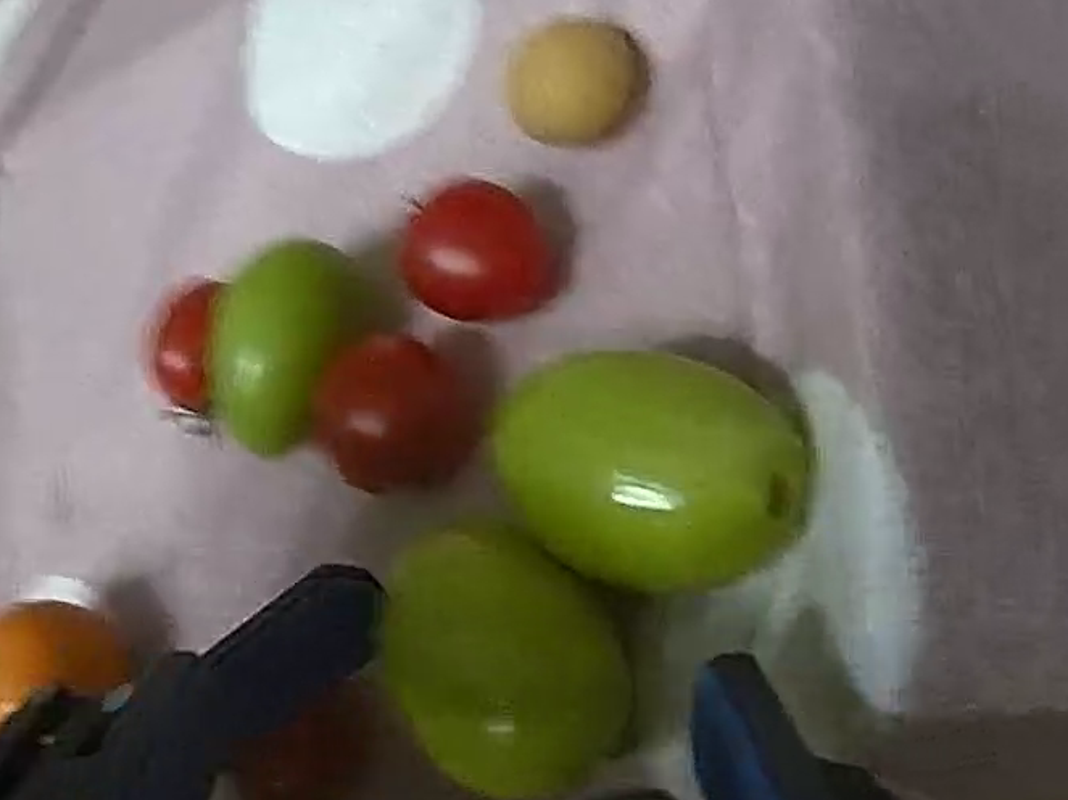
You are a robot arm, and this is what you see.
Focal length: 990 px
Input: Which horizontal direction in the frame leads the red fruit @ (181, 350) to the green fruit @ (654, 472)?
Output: right
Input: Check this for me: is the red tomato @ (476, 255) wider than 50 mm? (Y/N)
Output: N
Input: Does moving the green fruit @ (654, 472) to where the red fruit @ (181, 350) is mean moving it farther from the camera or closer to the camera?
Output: farther
